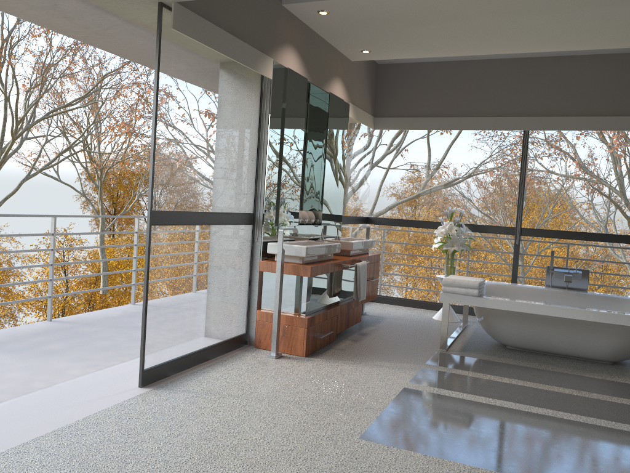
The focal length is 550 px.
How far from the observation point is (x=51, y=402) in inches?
118

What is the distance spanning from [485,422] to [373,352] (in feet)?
4.82

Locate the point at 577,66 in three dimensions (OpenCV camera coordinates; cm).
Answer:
(286, -180, 595)

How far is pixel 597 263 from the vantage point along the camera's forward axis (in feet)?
102

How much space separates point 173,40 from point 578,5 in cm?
507

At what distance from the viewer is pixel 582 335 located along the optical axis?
14.8 feet

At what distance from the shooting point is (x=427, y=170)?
18.4 metres

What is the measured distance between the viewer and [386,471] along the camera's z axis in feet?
8.08

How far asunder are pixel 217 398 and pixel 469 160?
20.8ft

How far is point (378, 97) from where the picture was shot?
685cm

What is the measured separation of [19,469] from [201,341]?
13.9ft

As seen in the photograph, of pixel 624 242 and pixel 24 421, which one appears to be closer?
pixel 24 421

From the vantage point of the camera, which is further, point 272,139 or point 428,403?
point 272,139

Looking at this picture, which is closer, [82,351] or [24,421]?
[24,421]

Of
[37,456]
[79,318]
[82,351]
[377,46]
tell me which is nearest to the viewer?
[37,456]

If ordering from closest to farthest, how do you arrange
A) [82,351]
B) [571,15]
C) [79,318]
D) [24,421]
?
[24,421] → [82,351] → [571,15] → [79,318]

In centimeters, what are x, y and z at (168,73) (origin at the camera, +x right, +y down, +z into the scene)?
(-200, -215, 745)

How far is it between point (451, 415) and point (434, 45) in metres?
3.52

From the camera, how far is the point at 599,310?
14.0 feet

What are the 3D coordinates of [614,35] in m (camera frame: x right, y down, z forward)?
(2.55, -1.66, 4.63)

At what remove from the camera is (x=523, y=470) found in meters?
2.56

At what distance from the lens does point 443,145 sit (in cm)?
869

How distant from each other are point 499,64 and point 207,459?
17.9 feet
